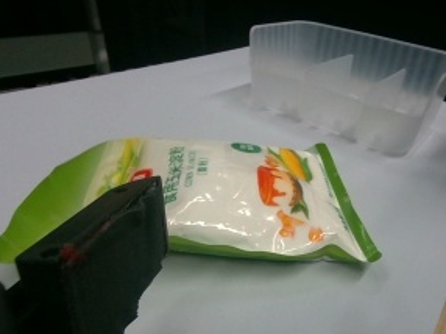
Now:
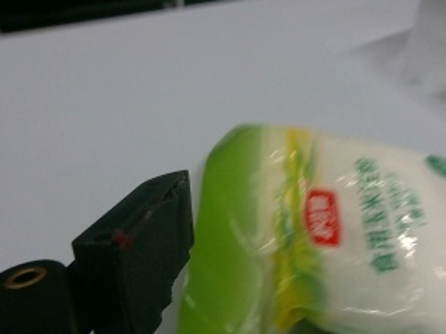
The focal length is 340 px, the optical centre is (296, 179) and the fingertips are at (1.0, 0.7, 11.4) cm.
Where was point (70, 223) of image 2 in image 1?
out of view
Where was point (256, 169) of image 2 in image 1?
[95, 165]
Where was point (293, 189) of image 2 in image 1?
[122, 173]
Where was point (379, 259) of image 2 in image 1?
[167, 197]
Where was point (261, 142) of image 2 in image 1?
[104, 150]
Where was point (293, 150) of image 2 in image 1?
[128, 151]
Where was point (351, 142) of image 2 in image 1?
[171, 139]
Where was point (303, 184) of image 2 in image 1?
[130, 169]
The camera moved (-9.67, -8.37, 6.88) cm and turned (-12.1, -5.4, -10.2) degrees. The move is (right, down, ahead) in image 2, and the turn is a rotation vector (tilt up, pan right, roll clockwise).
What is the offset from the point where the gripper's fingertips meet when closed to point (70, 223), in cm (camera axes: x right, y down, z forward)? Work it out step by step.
Same point in image 1: out of view, so can't triangulate
Estimated depth ≈ 17.6 cm
Right of the camera = (x − centre x) × depth / focal length = (70 − 296) × 17.6 / 340 = -11.7 cm
Down from the camera = (y − centre y) × depth / focal length = (223 − 179) × 17.6 / 340 = 2.3 cm
From the fingertips = (right, down, depth) − fingertips = (-11.7, 2.3, 17.6) − (1.0, 0.7, 11.4) = (-12.7, 1.6, 6.2) cm
Between the fingers? no
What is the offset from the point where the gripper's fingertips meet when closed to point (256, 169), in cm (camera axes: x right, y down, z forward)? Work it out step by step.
Same point in image 1: (95, 165)
Lens distortion: small
Corrected for the turn = (95, 165) rotated by (12.1, 5.4, 10.2) degrees = (141, 61)
Disparity in x = 141 − 256 = -115 px
Pixels from centre = 141 − 296 = -155 px
Depth = (focal length × move right − pixels from centre × move ahead) / disparity = (340 × (-9.67) − (-155) × 6.88) / (-115) = (-3287.8 − (-1066.4)) / (-115) = -2221.4 / (-115) = 19.3 cm
Right of the camera = (x − centre x) × depth / focal length = (256 − 296) × 19.3 / 340 = -2.3 cm
Down from the camera = (y − centre y) × depth / focal length = (169 − 179) × 19.3 / 340 = -0.6 cm
From the fingertips = (right, down, depth) − fingertips = (-2.3, -0.6, 19.3) − (1.0, 0.7, 11.4) = (-3.3, -1.3, 7.9) cm
Between the fingers? no
